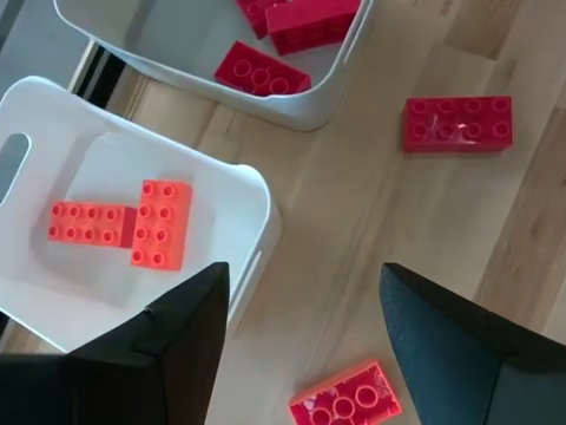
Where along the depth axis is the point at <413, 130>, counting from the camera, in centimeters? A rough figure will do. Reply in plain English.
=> The range from the camera to the point at <413, 130> is 25 cm.
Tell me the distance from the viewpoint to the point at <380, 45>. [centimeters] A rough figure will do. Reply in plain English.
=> The point at <380, 45> has a depth from the camera of 28 cm.
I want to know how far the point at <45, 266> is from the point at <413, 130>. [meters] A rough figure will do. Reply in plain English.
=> The straight-line distance between the point at <45, 266> and the point at <413, 130> is 0.29 m.
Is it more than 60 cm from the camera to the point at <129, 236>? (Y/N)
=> N
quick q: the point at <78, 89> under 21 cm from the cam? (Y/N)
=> N
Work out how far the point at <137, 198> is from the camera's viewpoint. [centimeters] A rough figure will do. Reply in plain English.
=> The point at <137, 198> appears at a camera distance of 30 cm.
